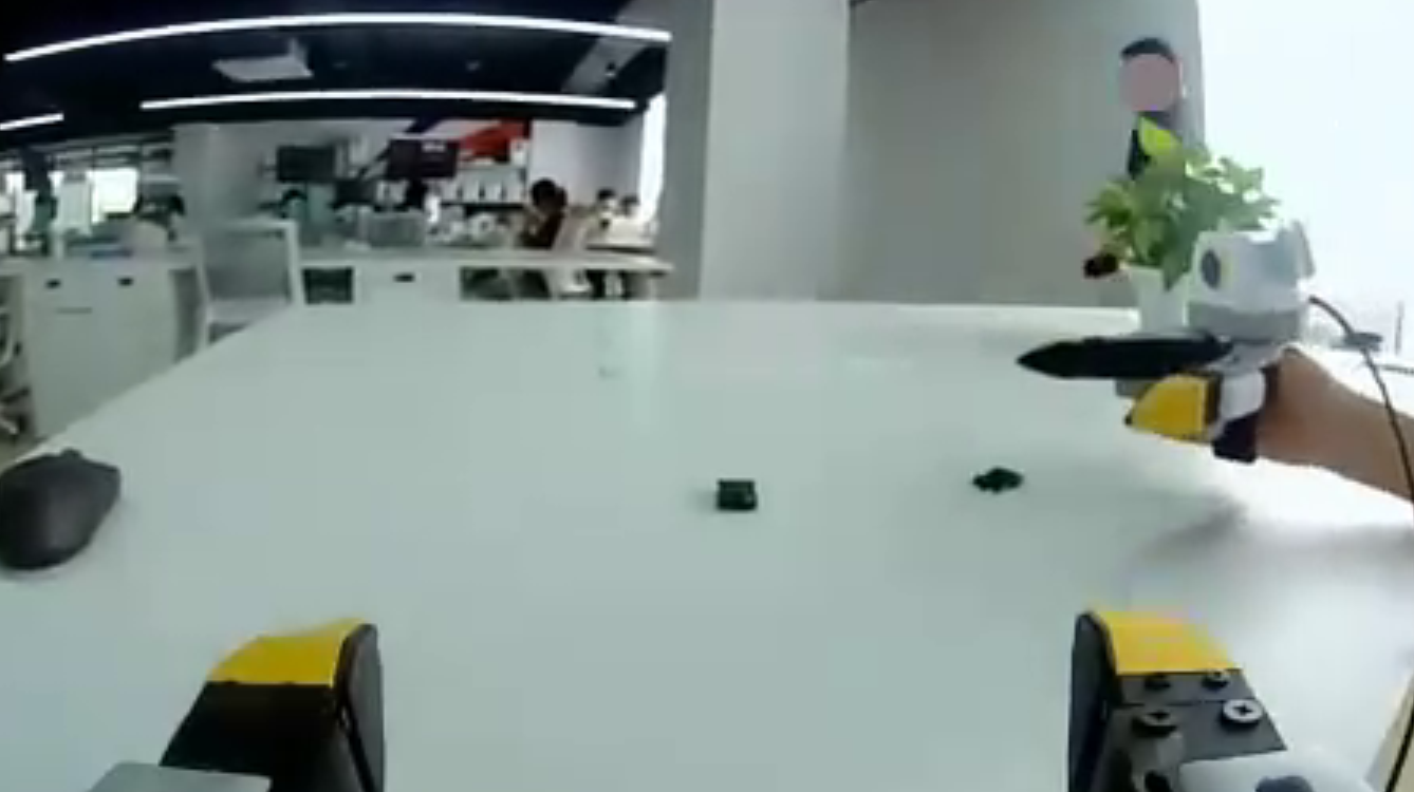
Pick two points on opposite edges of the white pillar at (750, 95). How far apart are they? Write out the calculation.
Real size: about 84.7 cm
Endpoints: (667, 95), (844, 95)
Size in pixels = 844 - 667 = 177 px
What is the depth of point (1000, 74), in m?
2.906
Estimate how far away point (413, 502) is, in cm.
27.9
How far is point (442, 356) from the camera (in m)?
0.592
